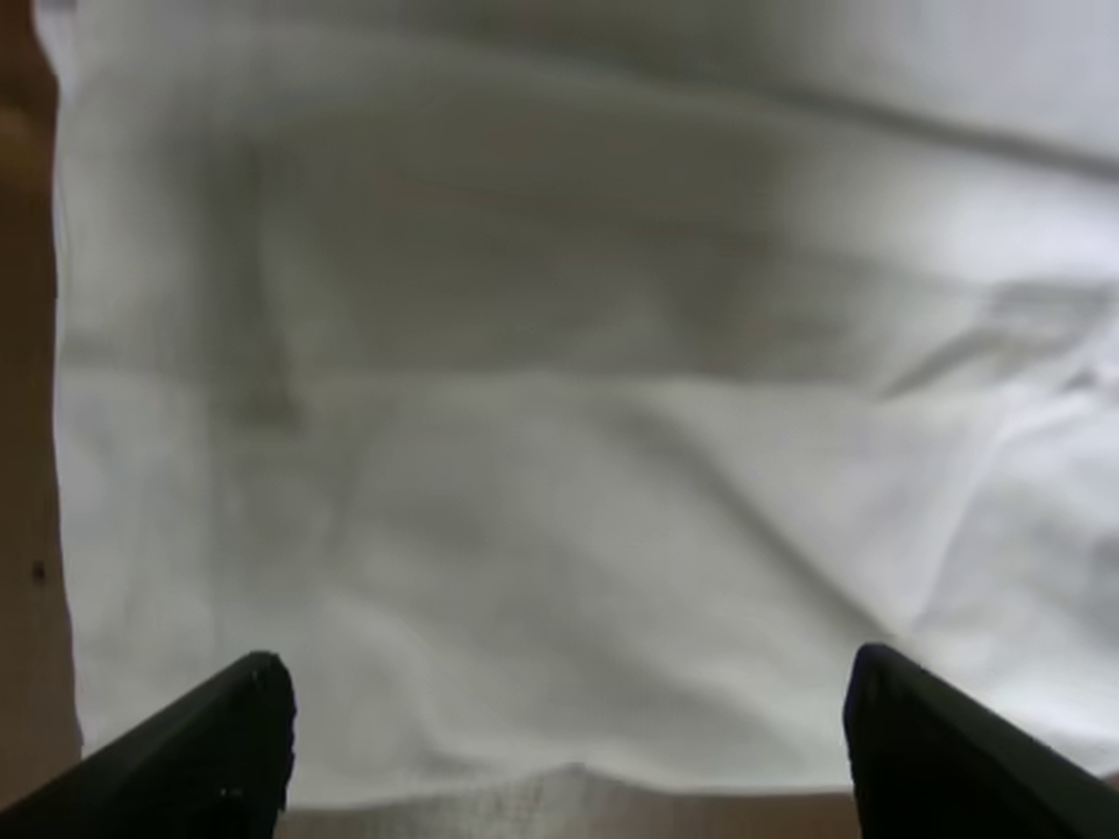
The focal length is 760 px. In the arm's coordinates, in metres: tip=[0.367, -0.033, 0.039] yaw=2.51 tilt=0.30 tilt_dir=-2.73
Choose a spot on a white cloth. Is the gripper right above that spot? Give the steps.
White cloth: pixel (618, 385)
Going straight down, the gripper lands at: (509, 547)
Gap right in the picture ≈ 0.021 m
Gap up in the picture ≈ 0.031 m
Picture right, in the arm's axes = (cos(yaw), sin(yaw)) = (cos(2.51), sin(2.51)) = (-0.807, 0.590)
Picture up, in the arm's axes = (-sin(yaw), cos(yaw)) = (-0.590, -0.807)
Move = gap right × picture right + gap up × picture up = 0.021 × (-0.807, 0.590) + 0.031 × (-0.590, -0.807) = (-0.035, -0.013) m
New position = tip + move = (0.367, -0.033) + (-0.035, -0.013) = (0.332, -0.046) m
Length of the move = √((-0.035)² + (-0.013)²) = 0.037 m
Lined up (within 0.02 m)? 0.037 ≥ 0.02, so no
